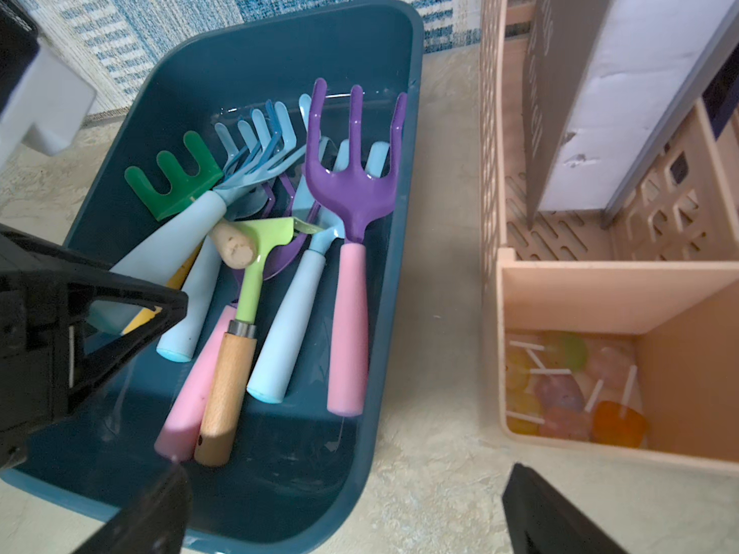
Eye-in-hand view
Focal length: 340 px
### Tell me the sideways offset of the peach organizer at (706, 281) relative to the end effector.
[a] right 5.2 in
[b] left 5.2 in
a

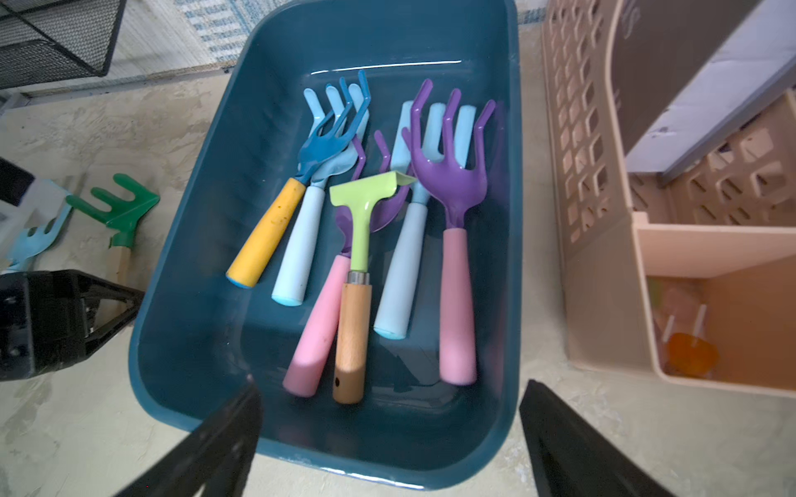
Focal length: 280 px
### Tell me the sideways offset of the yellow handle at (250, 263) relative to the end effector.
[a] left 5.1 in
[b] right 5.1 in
a

